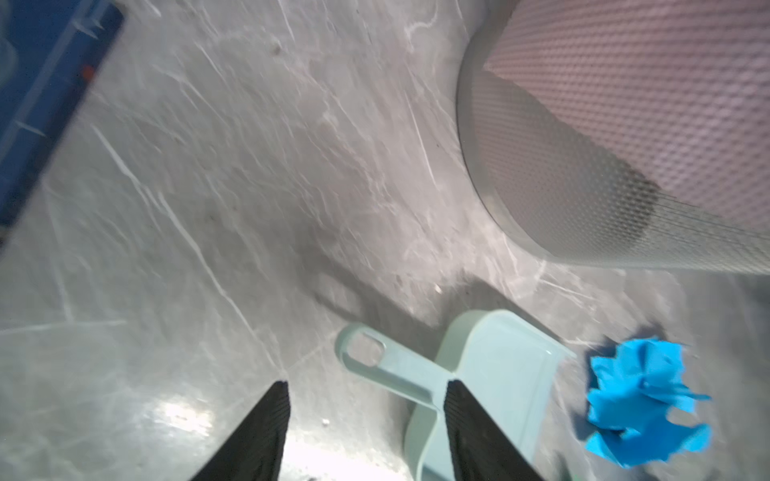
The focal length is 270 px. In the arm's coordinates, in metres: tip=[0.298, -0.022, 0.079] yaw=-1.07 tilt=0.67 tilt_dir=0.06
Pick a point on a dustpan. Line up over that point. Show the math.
Dustpan: at (499, 366)
Where the gripper would land: (328, 351)
Error right in the picture ≈ 0.127 m
Error up in the picture ≈ -0.020 m
Picture right, in the arm's axes = (cos(yaw), sin(yaw)) = (cos(-1.07), sin(-1.07)) = (0.480, -0.877)
Picture up, in the arm's axes = (-sin(yaw), cos(yaw)) = (0.877, 0.480)
Move = error right × picture right + error up × picture up = 0.127 × (0.480, -0.877) + (-0.020) × (0.877, 0.480) = (0.043, -0.121) m
New position = tip + move = (0.298, -0.022) + (0.043, -0.121) = (0.341, -0.143) m
Distance to move = √(0.043² + (-0.121)²) = 0.128 m
Lined up before moving (within 0.02 m)? 0.128 ≥ 0.02, so no
